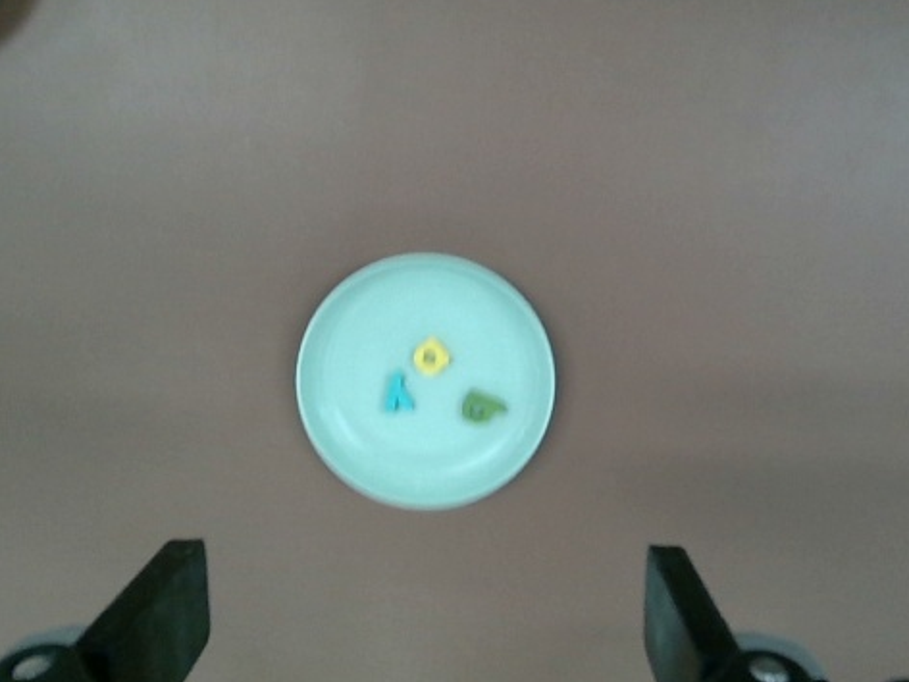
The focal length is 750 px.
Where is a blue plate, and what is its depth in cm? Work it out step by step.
Position in the image: (424, 359)
Endpoints: (297, 381), (553, 381)
Size in the image = 553 − 297 = 256 px
Real size ≈ 19.7 cm
Distance from the camera = focal length × real size / size in the image = 750 × 19.7 / 256 = 57.7 cm
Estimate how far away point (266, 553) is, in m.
0.617
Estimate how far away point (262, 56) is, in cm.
56.3
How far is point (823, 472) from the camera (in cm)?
60.0
